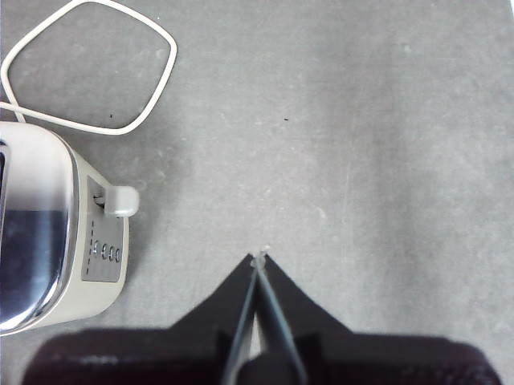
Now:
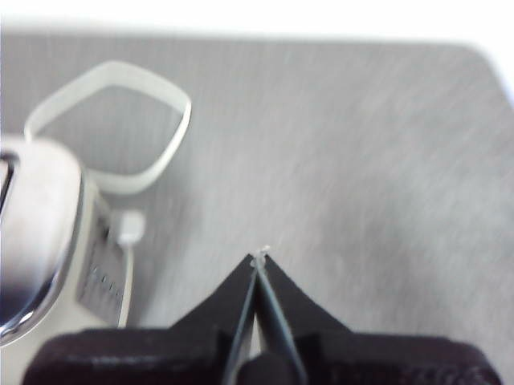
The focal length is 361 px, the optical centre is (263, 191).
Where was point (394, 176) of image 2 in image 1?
[385, 126]
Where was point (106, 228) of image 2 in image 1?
[102, 203]
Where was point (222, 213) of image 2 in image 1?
[212, 163]
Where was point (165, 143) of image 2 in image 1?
[151, 83]
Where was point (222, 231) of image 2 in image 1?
[212, 182]
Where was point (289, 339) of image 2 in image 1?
on the gripper
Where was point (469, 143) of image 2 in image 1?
[465, 90]
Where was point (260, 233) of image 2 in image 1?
[249, 185]
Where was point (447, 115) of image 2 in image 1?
[448, 56]
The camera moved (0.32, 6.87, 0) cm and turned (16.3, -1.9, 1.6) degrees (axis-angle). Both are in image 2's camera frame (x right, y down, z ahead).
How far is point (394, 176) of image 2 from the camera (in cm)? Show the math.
Same point in image 1: (385, 126)
Lens distortion: small
With the camera's turn undone = (385, 126) rotated by (-16.3, 1.9, -1.6) degrees = (397, 226)
Disparity in y = 226 - 176 = 50 px
Pixels from centre = 226 - 191 = 35 px
Depth = (focal length * move down - pixels from centre * move ahead) / disparity = (361 * 6.87 - 35 * 0) / 50 = (2480.07 - 0) / 50 = 2480.07 / 50 = 49.6 cm
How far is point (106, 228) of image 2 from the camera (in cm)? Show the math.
Same point in image 1: (102, 203)
Lens distortion: small
With the camera's turn undone = (102, 203) rotated by (-16.3, 1.9, -1.6) degrees = (110, 313)
Disparity in y = 313 - 228 = 85 px
Pixels from centre = 313 - 191 = 122 px
Depth = (focal length * move down - pixels from centre * move ahead) / disparity = (361 * 6.87 - 122 * 0) / 85 = (2480.07 - 0) / 85 = 2480.07 / 85 = 29.2 cm
